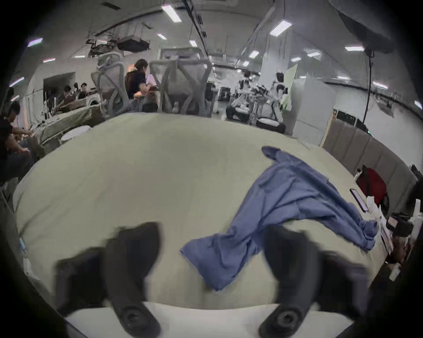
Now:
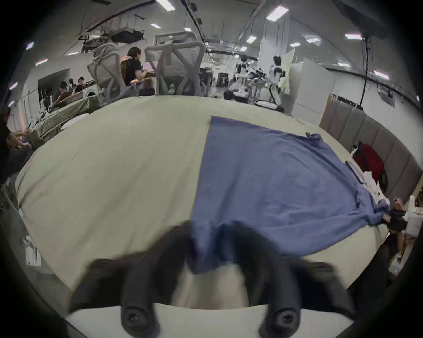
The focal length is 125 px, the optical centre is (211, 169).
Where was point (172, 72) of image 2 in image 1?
[177, 89]
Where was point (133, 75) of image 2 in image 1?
[137, 88]
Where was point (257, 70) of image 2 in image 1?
[260, 86]
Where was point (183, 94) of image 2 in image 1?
[187, 113]
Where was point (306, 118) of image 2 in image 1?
[307, 134]
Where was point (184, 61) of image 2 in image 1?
[190, 79]
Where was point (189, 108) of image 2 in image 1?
[195, 135]
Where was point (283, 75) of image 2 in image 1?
[286, 92]
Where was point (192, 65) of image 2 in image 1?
[198, 84]
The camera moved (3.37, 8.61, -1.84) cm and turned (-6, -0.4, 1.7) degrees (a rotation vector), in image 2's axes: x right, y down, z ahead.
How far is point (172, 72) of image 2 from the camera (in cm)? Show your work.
Match in image 1: (177, 89)
Lens distortion: too large to triangulate
Depth ≈ 80.5 cm
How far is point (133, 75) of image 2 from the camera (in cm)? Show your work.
Match in image 1: (137, 88)
Lens distortion: too large to triangulate
Depth ≈ 103.6 cm
